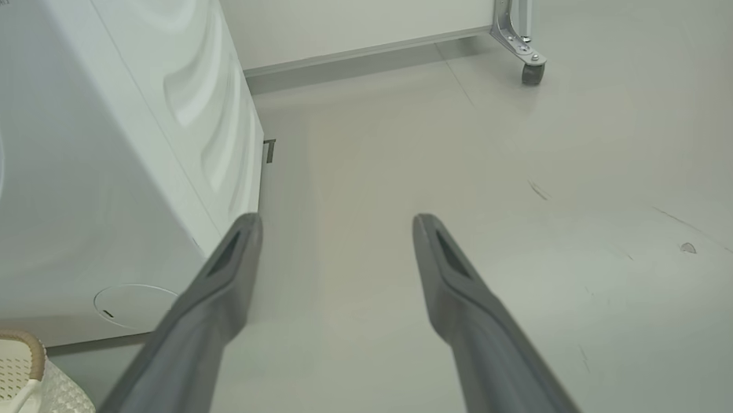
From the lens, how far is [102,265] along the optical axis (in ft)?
1.06

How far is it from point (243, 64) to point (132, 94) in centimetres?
56.8

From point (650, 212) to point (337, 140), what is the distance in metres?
0.47

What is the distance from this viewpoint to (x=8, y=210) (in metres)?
0.27

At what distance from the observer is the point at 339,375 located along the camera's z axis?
0.38 m

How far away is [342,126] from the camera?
741 millimetres

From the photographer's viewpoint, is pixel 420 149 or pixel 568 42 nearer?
pixel 420 149

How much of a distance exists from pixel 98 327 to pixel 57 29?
0.32 m

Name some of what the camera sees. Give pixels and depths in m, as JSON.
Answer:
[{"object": "washing machine", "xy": [78, 105], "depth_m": 0.228}]

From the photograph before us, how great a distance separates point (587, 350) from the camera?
0.39 metres

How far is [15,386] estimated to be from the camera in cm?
35.9

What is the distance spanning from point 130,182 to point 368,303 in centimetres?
27.9

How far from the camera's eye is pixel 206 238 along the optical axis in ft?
1.15

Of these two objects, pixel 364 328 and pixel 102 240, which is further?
pixel 364 328

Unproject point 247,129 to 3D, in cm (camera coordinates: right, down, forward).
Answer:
(-19.1, -12.3, 60.3)

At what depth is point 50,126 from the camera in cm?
23.2

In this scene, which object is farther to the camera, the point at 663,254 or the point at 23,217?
the point at 663,254

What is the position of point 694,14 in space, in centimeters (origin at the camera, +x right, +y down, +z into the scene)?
(69.2, -40.6, 89.4)
